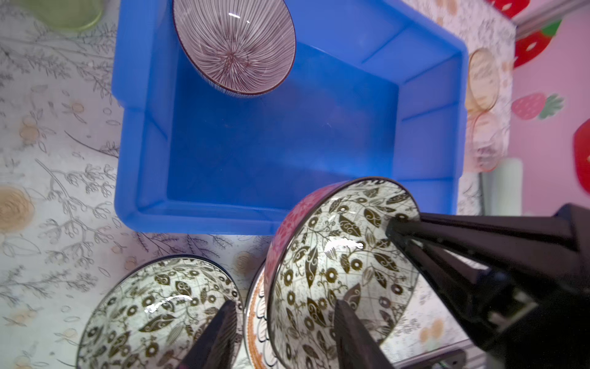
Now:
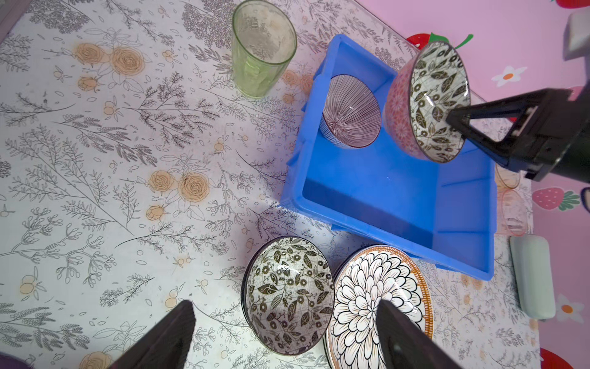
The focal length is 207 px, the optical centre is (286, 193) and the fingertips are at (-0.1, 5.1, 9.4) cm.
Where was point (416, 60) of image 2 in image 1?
out of view
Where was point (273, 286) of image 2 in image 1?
[169, 315]
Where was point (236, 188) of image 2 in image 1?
[85, 192]
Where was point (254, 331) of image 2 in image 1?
out of view
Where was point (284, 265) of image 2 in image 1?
[180, 284]
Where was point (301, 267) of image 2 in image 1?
[204, 282]
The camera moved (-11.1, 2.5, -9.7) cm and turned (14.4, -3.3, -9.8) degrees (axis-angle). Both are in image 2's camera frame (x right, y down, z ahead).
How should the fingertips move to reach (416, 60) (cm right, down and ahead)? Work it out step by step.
Same point in image 1: out of view, so can't triangulate
Depth by eye ~ 21.1 cm
Right of the camera ~ 13.4 cm
Down from the camera ~ -12.8 cm
From the fingertips = (right, down, depth) - fingertips = (13.4, -12.8, 21.1) - (-0.1, 5.1, 9.4) = (13.5, -17.9, 11.7) cm
Between the fingers? no
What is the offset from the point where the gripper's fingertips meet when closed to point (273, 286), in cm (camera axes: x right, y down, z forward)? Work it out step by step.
Same point in image 1: (169, 315)
Lens distortion: small
Without the rotation = (169, 315) rotated by (-14.4, 3.3, 9.8) degrees = (137, 365)
Disparity in x = 137 - 273 = -136 px
Pixels from centre = 137 - 286 = -149 px
Depth = (focal length * move right - pixels from centre * move ahead) / disparity = (207 * (-11.1) - (-149) * (-9.7)) / (-136) = (-2297.7 - 1445.3) / (-136) = -3743 / (-136) = 27.5 cm
Right of the camera ~ -1.6 cm
Down from the camera ~ 11.5 cm
From the fingertips = (right, down, depth) - fingertips = (-1.6, 11.5, 27.5) - (-0.1, 5.1, 9.4) = (-1.5, 6.4, 18.1) cm
Between the fingers? no
